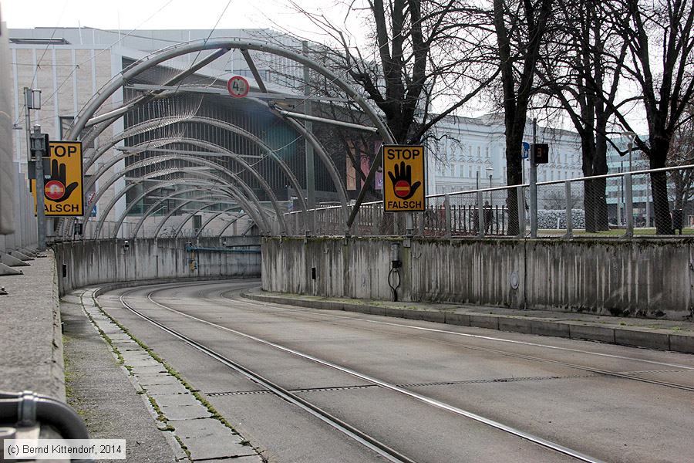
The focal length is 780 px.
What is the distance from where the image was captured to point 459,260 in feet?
70.2

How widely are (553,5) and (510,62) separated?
1991 mm

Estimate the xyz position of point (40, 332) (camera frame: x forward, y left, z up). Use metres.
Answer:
(4.56, 1.80, -0.59)

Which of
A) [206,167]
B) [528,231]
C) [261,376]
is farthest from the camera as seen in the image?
[206,167]

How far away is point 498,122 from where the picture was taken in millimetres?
43688

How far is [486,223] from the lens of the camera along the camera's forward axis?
21.1 m

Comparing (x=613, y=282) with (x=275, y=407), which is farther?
(x=613, y=282)

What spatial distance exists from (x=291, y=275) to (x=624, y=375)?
2801 cm

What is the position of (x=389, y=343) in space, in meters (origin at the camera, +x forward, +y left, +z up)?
(14.31, -0.78, -2.07)

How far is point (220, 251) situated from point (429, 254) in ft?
171

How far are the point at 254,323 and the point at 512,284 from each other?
658 centimetres

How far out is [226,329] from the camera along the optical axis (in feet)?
60.0

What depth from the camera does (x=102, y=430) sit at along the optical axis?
21.8 feet

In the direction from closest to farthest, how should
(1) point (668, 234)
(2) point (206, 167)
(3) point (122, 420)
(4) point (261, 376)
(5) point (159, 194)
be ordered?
(3) point (122, 420), (4) point (261, 376), (1) point (668, 234), (2) point (206, 167), (5) point (159, 194)

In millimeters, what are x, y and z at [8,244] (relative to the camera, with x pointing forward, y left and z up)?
(17078, 7462, -280)

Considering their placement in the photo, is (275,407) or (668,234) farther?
(668,234)

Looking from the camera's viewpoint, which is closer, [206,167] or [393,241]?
[393,241]

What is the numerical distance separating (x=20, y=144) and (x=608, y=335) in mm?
57375

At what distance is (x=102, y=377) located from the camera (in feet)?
31.0

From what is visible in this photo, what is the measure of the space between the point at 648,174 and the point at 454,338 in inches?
210

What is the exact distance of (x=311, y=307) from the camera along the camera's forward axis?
29.2 metres

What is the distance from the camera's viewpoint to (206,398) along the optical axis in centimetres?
888

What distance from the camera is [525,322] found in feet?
52.6
